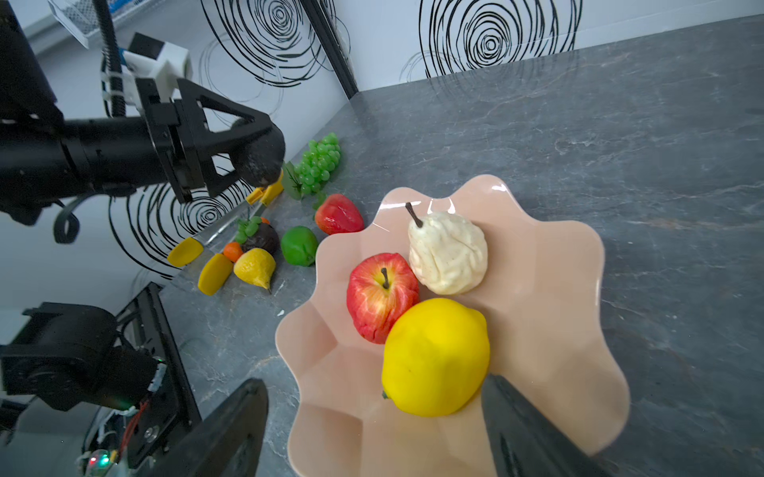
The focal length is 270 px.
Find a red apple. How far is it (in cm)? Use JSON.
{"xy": [383, 287], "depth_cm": 22.1}
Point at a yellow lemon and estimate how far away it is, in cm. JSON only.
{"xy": [436, 345], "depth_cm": 17.8}
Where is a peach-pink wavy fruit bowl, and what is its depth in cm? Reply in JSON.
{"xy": [537, 293], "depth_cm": 20.4}
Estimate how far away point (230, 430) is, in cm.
7.1
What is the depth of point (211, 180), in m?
0.286
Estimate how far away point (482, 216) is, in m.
0.249
